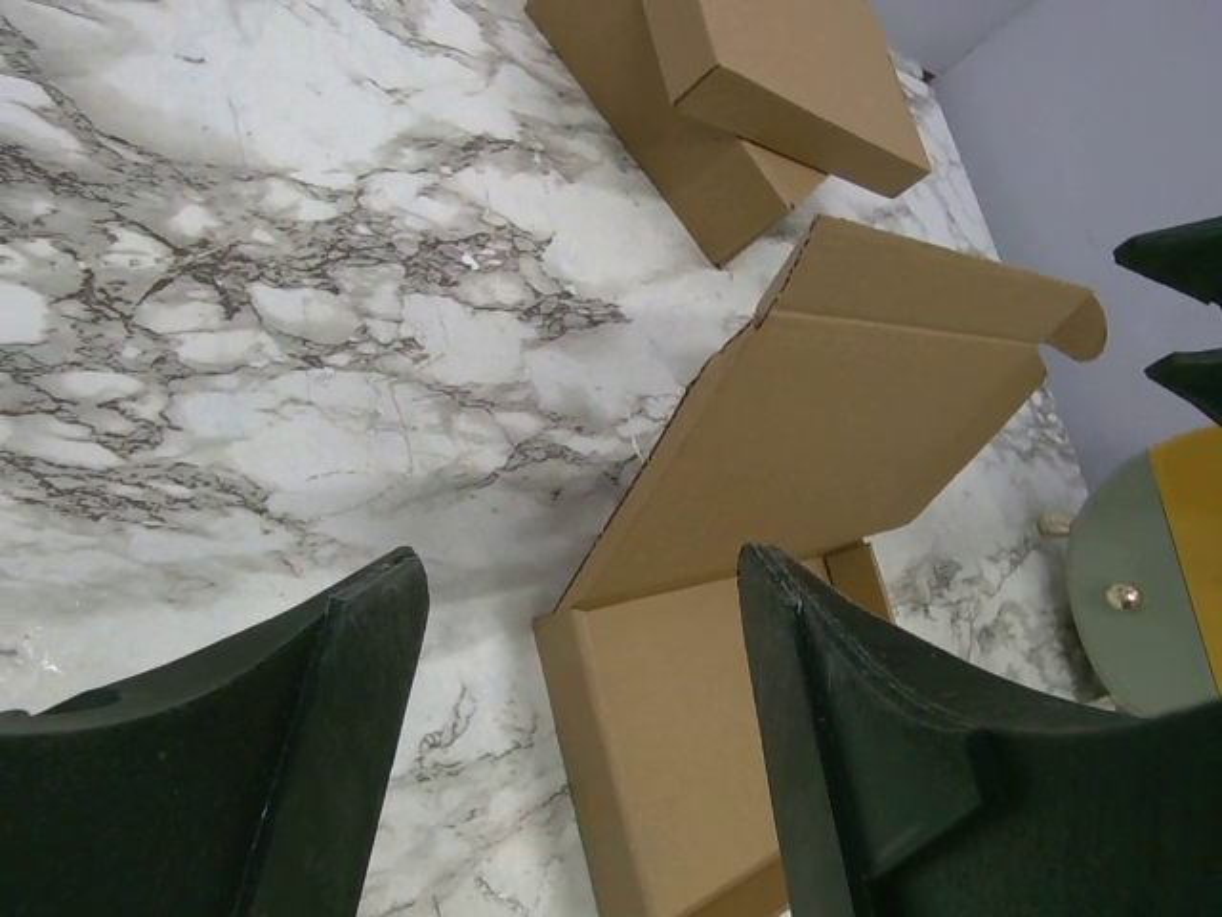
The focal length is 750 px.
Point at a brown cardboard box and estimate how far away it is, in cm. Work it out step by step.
Position in the image: (884, 358)
Edges: (594, 879), (951, 252)
Size in the image = sqrt((951 - 594)**2 + (879 - 252)**2) = 722 px
True size ~ 25.3 cm
Distance = focal length * true size / size in the image = 750 * 25.3 / 722 = 26.3 cm
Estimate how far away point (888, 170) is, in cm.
45.5
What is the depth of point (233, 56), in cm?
29.6
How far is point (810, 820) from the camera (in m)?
0.099
